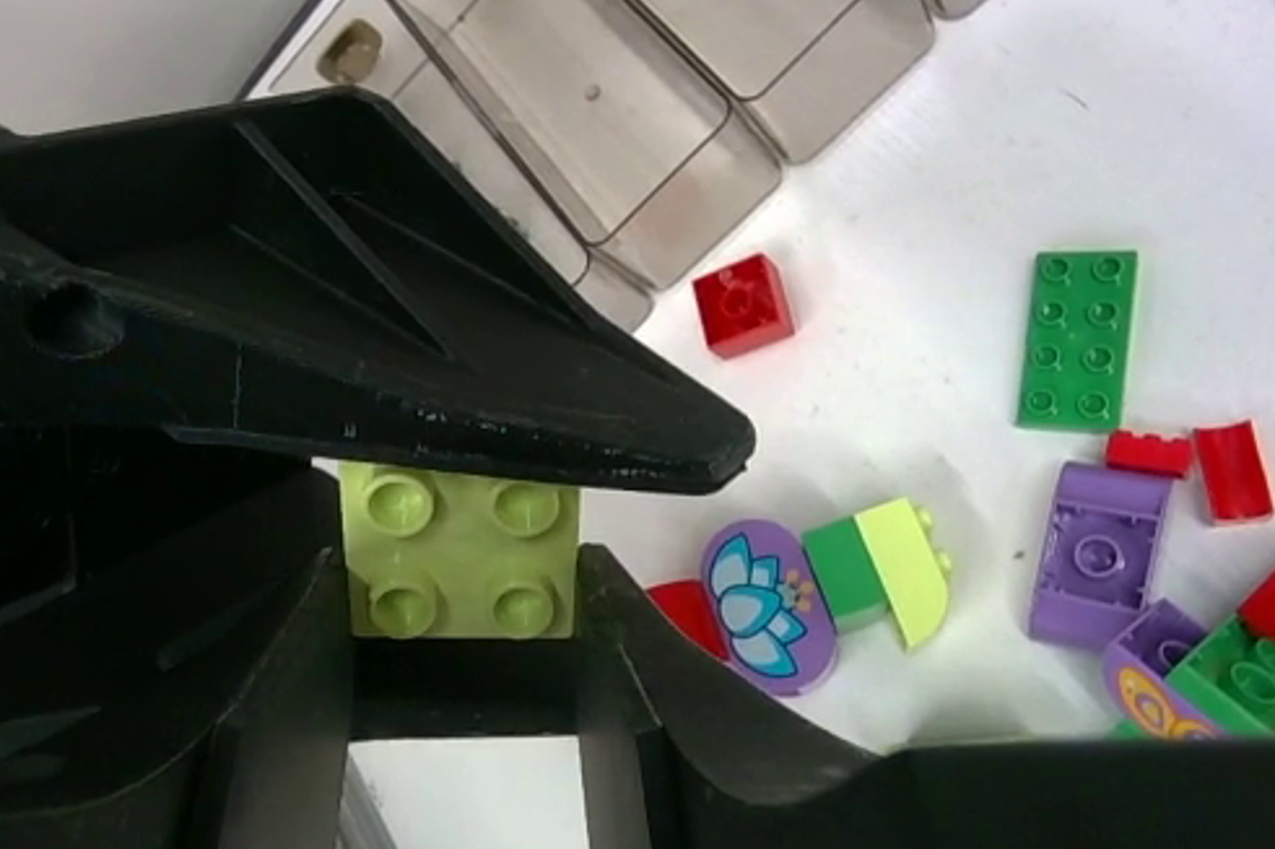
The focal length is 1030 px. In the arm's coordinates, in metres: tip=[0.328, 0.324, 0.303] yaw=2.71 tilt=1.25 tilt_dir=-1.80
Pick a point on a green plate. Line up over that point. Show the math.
Green plate: at (1076, 338)
Spot straight below the gripper: (467, 568)
Error right in the image ≈ 0.078 m
Error up in the image ≈ 0.111 m
Image right, in the arm's axes = (cos(yaw), sin(yaw)) = (cos(2.71), sin(2.71)) = (-0.908, 0.418)
Image up, in the arm's axes = (-sin(yaw), cos(yaw)) = (-0.418, -0.908)
Move = error right × image right + error up × image up = 0.078 × (-0.908, 0.418) + 0.111 × (-0.418, -0.908) = (-0.117, -0.068) m
Goal = tip + move = (0.328, 0.324) + (-0.117, -0.068) = (0.211, 0.256) m
Length of the move = √((-0.117)² + (-0.068)²) = 0.135 m
Already lined up (within 0.02 m)? 0.135 ≥ 0.02, so no
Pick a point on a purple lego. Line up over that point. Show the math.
Purple lego: at (1097, 549)
Spot straight below the gripper: (467, 568)
Error right in the image ≈ 0.072 m
Error up in the image ≈ 0.038 m
Image right, in the arm's axes = (cos(yaw), sin(yaw)) = (cos(2.71), sin(2.71)) = (-0.908, 0.418)
Image up, in the arm's axes = (-sin(yaw), cos(yaw)) = (-0.418, -0.908)
Move = error right × image right + error up × image up = 0.072 × (-0.908, 0.418) + 0.038 × (-0.418, -0.908) = (-0.081, -0.004) m
Goal = tip + move = (0.328, 0.324) + (-0.081, -0.004) = (0.247, 0.320) m
Length of the move = √((-0.081)² + (-0.004)²) = 0.081 m
Already lined up (within 0.02 m)? 0.081 ≥ 0.02, so no
